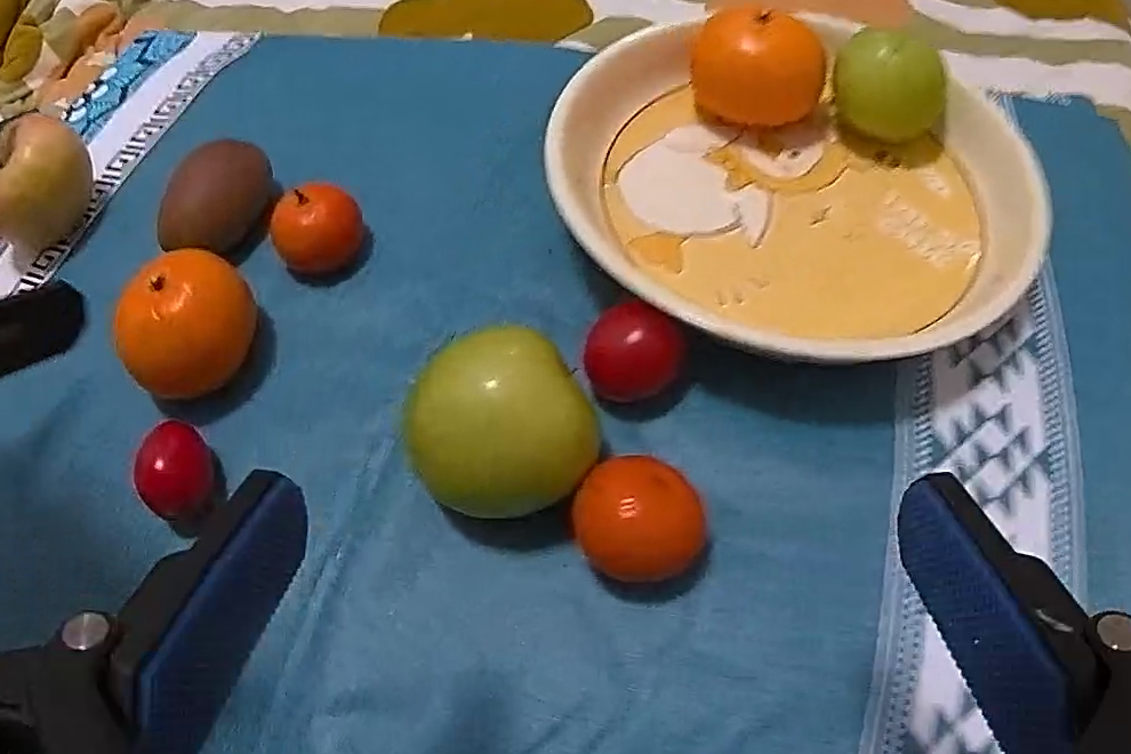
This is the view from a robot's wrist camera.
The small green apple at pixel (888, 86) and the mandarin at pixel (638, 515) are 20.2 cm apart.
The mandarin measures 3.6 cm across.
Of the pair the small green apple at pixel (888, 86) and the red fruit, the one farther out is the small green apple.
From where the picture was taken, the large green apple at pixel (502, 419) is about 17.6 cm away.
